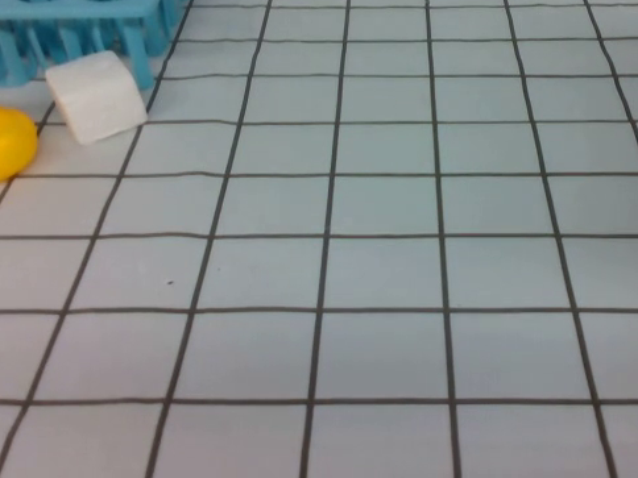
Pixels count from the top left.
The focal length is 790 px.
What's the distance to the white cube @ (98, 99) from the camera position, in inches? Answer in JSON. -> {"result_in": 14.0}
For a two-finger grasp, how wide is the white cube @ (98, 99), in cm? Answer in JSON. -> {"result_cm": 3.4}
